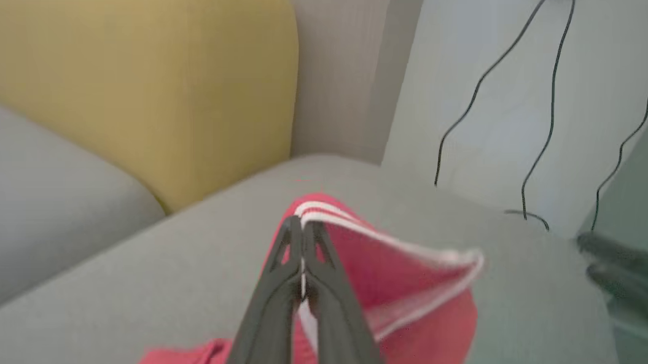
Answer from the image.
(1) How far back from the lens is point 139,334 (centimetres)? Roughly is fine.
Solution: 21 centimeters
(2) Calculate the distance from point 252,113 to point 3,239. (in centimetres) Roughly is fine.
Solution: 40 centimeters
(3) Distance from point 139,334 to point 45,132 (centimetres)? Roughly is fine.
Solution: 63 centimeters
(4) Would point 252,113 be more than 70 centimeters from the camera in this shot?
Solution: no
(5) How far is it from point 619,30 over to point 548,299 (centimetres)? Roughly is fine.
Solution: 52 centimeters
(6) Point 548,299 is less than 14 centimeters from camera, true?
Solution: no
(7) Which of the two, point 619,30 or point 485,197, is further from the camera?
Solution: point 485,197
